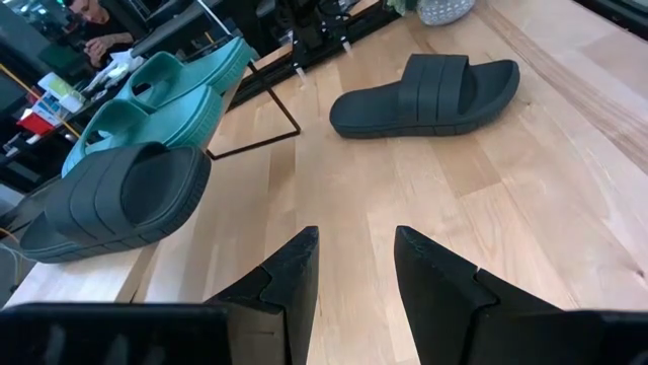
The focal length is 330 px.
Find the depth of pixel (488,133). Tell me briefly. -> It's roughly 359 mm from the lens.
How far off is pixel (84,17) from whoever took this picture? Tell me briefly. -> About 2451 mm from the camera.
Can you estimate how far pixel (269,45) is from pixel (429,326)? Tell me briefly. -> Somewhere around 1036 mm.
